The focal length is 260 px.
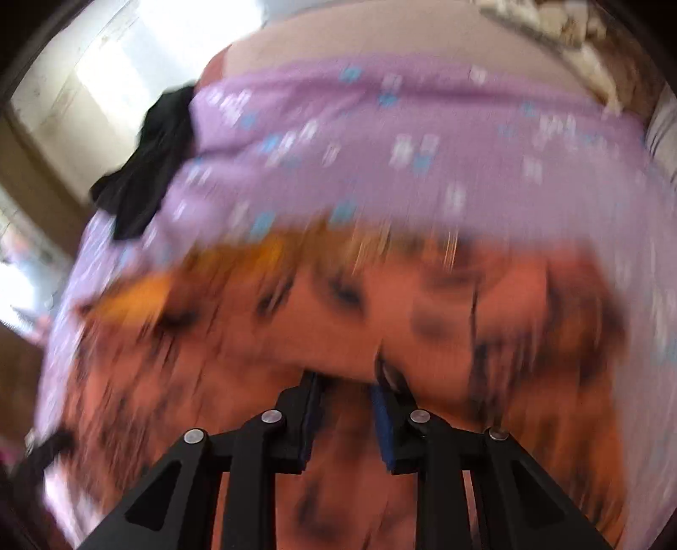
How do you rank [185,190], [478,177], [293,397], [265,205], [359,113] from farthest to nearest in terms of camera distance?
1. [185,190]
2. [359,113]
3. [265,205]
4. [478,177]
5. [293,397]

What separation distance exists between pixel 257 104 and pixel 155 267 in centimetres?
26.9

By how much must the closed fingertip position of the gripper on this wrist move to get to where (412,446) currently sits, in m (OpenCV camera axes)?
(0.020, 0.009, -0.061)

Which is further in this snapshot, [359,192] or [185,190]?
[185,190]

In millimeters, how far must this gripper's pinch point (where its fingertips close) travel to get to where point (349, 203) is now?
136

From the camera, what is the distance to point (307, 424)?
0.079m

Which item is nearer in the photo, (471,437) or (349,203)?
(471,437)

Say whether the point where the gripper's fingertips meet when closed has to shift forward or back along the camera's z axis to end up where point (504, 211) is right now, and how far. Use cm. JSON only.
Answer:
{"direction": "forward", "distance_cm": 2.9}

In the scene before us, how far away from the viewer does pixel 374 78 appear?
0.242 metres

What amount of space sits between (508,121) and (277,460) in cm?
36.3

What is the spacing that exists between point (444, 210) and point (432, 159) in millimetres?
71

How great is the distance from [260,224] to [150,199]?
0.281 m

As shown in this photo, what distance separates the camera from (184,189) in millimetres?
309

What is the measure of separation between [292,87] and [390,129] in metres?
0.161

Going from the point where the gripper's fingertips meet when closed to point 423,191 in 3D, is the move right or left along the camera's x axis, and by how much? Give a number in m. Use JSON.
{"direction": "right", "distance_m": 0.063}

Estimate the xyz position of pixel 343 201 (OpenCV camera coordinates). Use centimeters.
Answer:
(0.0, -8.1, 20.5)

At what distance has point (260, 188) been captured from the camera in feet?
0.821

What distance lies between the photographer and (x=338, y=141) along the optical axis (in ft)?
0.840

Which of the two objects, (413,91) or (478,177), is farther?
(413,91)

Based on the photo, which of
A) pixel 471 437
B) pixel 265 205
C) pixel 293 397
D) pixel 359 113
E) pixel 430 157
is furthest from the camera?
pixel 359 113

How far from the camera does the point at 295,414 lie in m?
0.083

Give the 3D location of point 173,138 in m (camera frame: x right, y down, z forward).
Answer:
(-0.313, -0.295, 0.335)

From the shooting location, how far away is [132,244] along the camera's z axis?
30.6 centimetres

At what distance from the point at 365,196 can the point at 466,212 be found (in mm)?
82

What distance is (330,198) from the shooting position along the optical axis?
212 mm

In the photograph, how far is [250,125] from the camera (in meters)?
0.312

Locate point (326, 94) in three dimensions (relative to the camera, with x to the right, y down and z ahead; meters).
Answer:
(-0.022, -0.276, 0.273)
